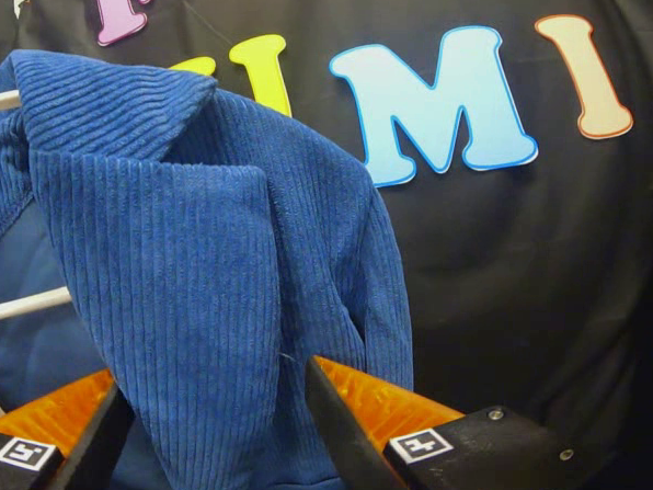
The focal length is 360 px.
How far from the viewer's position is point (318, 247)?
0.557ft

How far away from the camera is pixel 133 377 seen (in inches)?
4.14

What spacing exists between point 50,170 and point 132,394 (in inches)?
3.79

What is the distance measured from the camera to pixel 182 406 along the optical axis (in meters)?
0.12

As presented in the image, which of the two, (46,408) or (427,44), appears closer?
(46,408)

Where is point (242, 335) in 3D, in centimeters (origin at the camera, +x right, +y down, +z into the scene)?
(-3.1, 4.1, 13.1)

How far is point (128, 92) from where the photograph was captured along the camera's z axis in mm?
107

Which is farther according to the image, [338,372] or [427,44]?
[427,44]

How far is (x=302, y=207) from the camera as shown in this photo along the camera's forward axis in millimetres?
166

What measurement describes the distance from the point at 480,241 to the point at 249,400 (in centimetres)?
70.5

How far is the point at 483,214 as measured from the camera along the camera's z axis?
2.344 ft

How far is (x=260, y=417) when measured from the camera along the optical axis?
14.0cm

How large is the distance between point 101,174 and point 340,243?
12.2 cm

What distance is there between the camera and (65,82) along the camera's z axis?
90mm

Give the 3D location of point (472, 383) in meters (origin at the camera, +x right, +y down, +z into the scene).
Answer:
(0.422, 0.416, 0.816)

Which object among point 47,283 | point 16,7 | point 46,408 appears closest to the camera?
point 46,408

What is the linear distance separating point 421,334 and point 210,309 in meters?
0.75

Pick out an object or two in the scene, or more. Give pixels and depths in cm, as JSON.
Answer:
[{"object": "ribbed corduroy jacket", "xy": [193, 264], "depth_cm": 11.7}]
